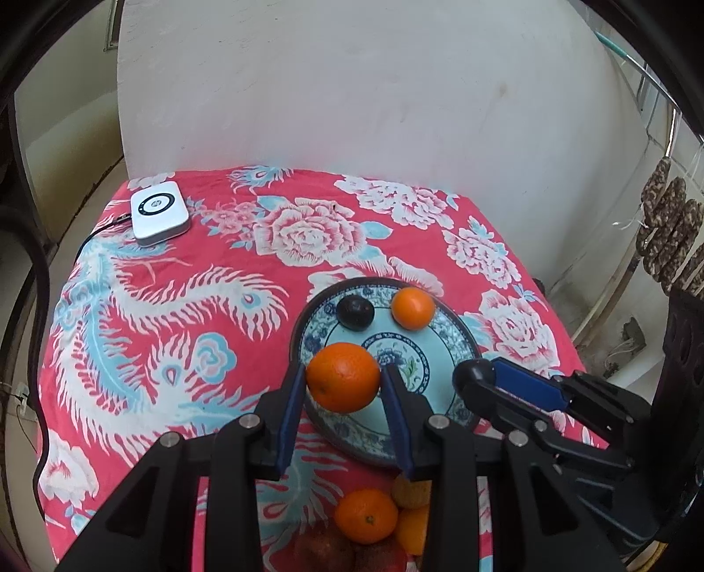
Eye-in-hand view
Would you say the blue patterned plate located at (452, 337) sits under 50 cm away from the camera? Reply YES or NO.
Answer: YES.
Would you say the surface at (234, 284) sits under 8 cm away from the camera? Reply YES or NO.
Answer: NO.
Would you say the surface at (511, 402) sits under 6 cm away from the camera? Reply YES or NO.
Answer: NO.
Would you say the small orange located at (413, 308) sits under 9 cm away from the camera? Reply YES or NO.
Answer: NO.
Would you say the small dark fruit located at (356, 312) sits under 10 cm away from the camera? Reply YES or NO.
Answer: NO.
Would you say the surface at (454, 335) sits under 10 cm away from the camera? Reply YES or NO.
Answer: NO.
